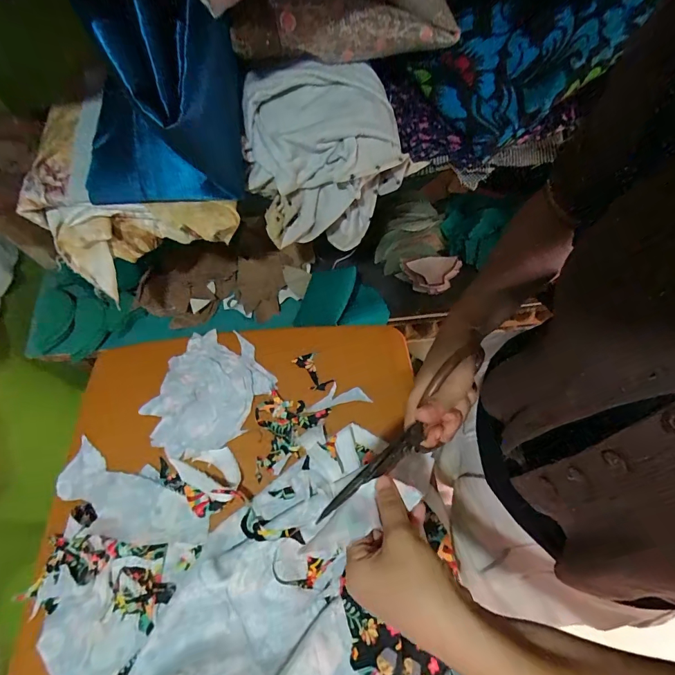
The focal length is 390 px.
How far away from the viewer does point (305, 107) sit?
17.11 inches

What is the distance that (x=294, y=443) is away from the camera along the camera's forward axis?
0.50 m

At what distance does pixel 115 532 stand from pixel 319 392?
291mm

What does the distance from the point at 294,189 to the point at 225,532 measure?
411 millimetres

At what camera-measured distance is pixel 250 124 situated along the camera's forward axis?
1.472ft

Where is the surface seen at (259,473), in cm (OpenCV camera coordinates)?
(-10.0, 17.3, 49.3)

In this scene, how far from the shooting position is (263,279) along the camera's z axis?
0.72 meters

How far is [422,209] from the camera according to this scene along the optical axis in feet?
2.38

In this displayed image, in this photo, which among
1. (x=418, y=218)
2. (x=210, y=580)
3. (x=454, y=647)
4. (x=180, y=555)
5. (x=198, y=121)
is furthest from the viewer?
(x=418, y=218)

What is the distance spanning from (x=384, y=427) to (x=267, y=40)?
471mm

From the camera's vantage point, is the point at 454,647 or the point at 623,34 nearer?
the point at 454,647

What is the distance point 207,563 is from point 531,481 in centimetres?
34.3

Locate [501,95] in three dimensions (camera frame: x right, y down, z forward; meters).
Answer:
(0.182, -0.268, 0.428)

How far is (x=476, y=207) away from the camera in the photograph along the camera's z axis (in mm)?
743

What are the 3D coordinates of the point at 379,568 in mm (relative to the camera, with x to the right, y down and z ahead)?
(28, 152, 256)

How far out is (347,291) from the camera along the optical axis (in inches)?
23.90

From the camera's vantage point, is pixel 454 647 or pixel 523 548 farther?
pixel 523 548

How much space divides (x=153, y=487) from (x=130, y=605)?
0.407 ft

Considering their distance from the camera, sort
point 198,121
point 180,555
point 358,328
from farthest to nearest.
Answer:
point 358,328 > point 180,555 > point 198,121

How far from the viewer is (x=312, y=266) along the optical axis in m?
0.72

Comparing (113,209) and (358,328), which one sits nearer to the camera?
(113,209)

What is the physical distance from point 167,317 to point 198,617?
0.48 meters

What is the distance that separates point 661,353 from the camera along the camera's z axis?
7.24 inches
